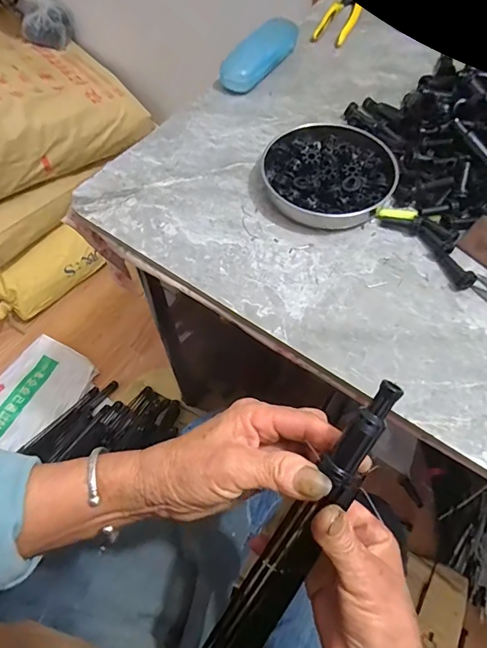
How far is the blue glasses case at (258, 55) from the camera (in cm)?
57.2
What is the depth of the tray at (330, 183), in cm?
46.4
